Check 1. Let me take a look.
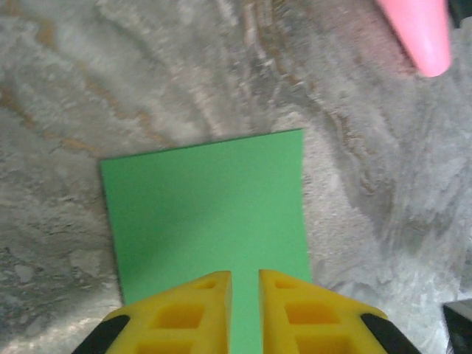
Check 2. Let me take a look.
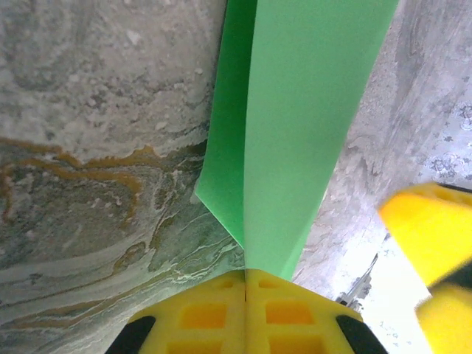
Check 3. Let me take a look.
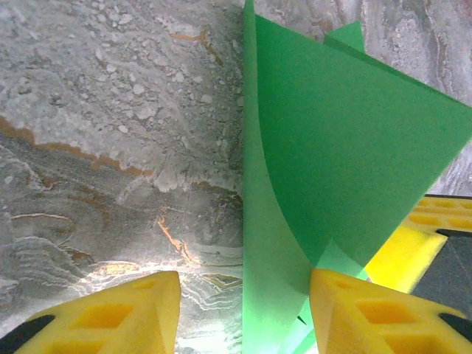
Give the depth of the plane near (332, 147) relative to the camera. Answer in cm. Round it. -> 9
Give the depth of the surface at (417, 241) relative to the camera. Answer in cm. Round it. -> 10
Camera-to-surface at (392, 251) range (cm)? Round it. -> 11
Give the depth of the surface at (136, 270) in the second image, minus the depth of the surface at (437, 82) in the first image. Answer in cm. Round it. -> -19
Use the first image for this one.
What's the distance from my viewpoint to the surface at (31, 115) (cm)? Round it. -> 7
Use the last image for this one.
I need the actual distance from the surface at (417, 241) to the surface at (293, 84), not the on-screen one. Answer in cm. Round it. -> 7
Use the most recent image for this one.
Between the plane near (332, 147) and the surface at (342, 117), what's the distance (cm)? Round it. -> 1
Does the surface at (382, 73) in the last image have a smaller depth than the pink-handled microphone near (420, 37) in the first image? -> Yes
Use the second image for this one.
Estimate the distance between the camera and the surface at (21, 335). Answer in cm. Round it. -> 6
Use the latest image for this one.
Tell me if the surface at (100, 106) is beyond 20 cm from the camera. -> No
